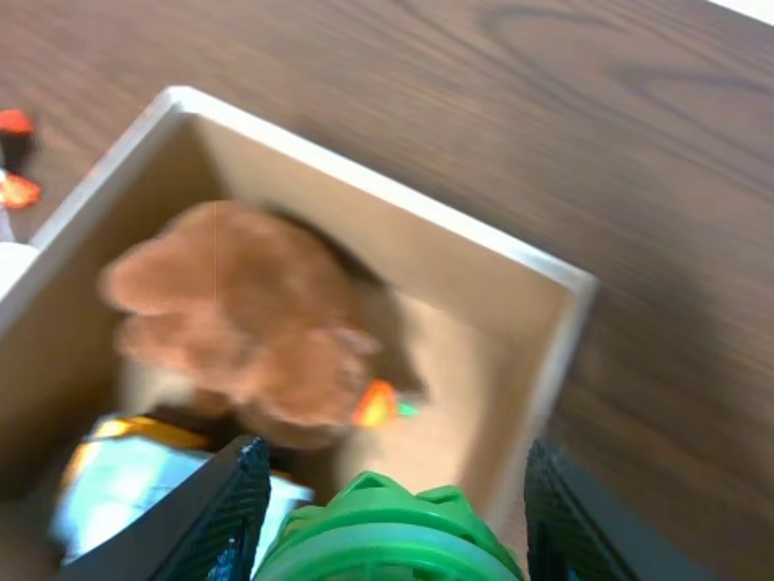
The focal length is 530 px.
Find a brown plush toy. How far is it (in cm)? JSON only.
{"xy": [231, 289], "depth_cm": 21.1}
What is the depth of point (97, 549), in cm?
6.3
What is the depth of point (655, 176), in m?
0.337
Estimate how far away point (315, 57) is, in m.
0.361
